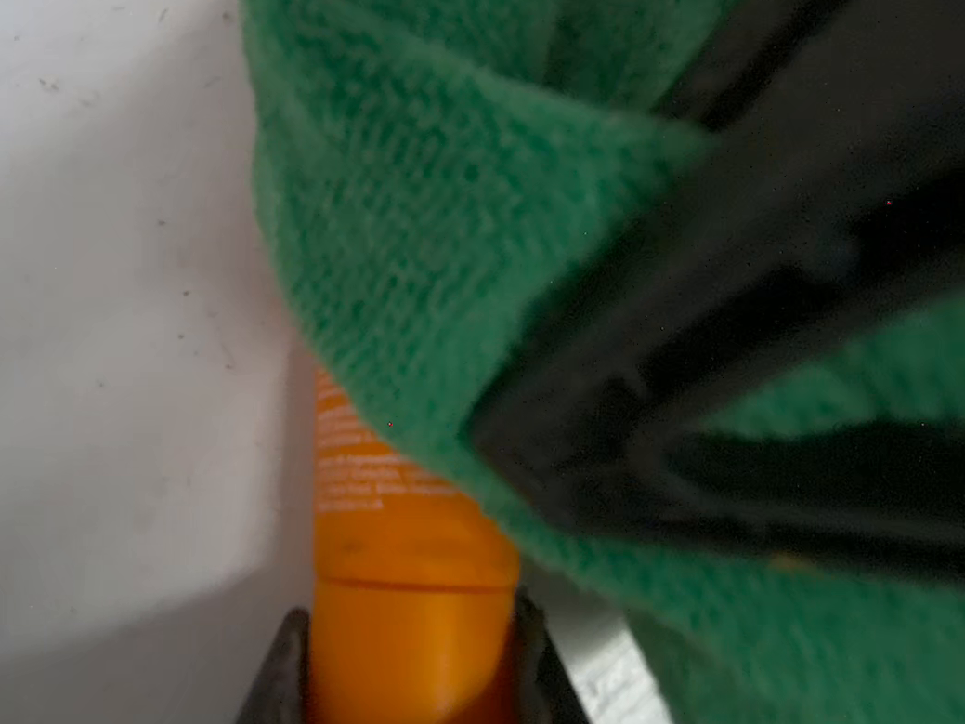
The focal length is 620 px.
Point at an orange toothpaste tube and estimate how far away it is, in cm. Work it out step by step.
Position in the image: (408, 677)
Edges: (314, 591), (515, 597)
Size in pixels = sqrt((515 - 314)^2 + (597 - 591)^2) = 201 px
Physical size ≈ 2.8 cm
Distance = focal length * physical size / size in pixels = 620 * 2.8 / 201 = 8.6 cm
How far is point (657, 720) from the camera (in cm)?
9.9
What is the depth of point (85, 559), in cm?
9.7
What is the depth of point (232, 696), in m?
0.094
